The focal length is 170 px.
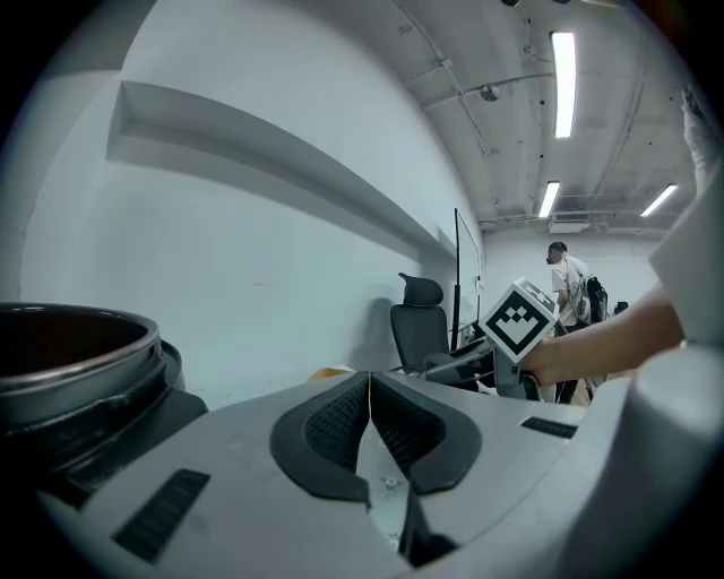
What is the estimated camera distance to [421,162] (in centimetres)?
100.7

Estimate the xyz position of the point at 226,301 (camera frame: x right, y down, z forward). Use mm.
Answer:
(-390, 37, 408)

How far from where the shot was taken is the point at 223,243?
396 mm

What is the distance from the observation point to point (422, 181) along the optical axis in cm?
98.5

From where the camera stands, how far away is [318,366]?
0.628m

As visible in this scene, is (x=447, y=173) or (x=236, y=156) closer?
(x=236, y=156)

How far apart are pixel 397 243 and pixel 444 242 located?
47.6 centimetres

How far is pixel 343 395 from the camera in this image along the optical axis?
79 mm

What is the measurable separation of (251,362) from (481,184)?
3563mm

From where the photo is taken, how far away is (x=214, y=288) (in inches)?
15.03

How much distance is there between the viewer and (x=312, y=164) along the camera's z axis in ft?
1.648

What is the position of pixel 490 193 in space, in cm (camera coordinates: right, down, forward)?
(228.6, -172.3, 245.7)

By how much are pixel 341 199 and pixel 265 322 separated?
1.928 feet

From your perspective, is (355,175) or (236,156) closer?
(236,156)

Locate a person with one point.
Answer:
(571, 278)

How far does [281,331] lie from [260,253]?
0.858ft

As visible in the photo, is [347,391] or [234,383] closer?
[347,391]

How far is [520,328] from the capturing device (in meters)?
0.142
